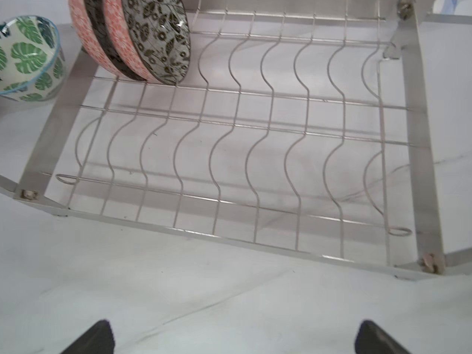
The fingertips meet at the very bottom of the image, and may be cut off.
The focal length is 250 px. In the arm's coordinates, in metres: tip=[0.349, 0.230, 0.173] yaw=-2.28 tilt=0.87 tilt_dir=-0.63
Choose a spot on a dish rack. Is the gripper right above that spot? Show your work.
Dish rack: pixel (277, 155)
Where the gripper would land: (248, 320)
Gap right in the picture ≈ 0.036 m
Gap up in the picture ≈ 0.161 m
Picture right, in the arm's axes = (cos(yaw), sin(yaw)) = (cos(-2.28), sin(-2.28)) = (-0.651, -0.759)
Picture up, in the arm's axes = (-sin(yaw), cos(yaw)) = (0.759, -0.651)
Move = gap right × picture right + gap up × picture up = 0.036 × (-0.651, -0.759) + 0.161 × (0.759, -0.651) = (0.099, -0.132) m
Target = tip + move = (0.349, 0.230) + (0.099, -0.132) = (0.448, 0.098) m
Distance to move = √(0.099² + (-0.132)²) = 0.165 m
Lined up (within 0.02 m)? 0.165 ≥ 0.02, so no
